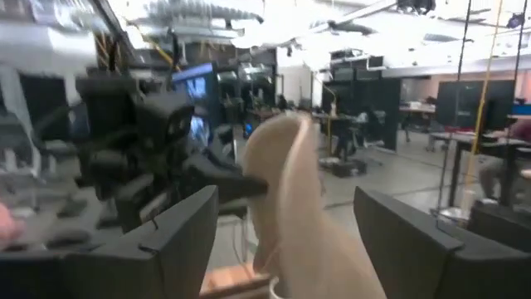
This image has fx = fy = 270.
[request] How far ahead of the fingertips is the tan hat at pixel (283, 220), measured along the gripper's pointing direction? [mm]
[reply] 59 millimetres or so.
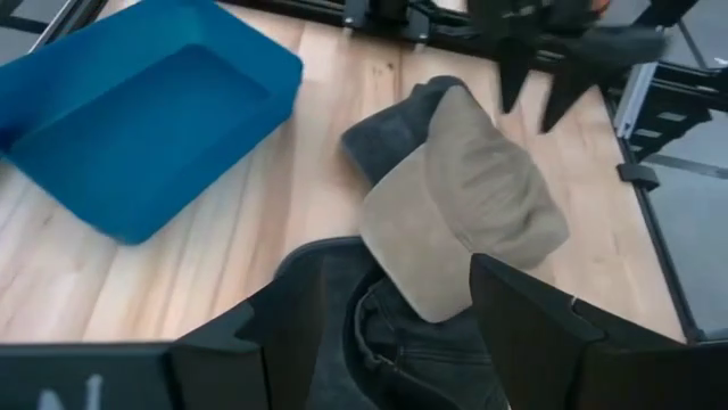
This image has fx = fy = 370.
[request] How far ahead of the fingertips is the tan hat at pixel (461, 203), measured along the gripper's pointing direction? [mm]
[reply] 221 millimetres or so.
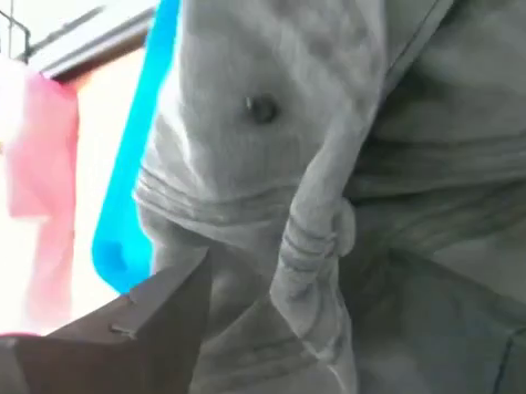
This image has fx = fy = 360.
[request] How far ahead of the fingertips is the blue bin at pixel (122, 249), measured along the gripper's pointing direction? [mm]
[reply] 103 millimetres or so.
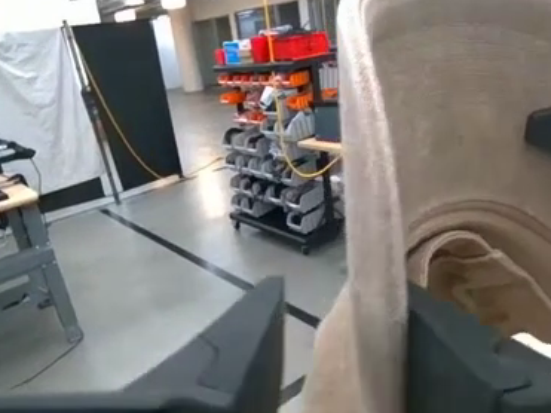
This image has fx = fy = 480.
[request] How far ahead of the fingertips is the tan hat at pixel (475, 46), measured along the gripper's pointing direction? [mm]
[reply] 63 millimetres or so.
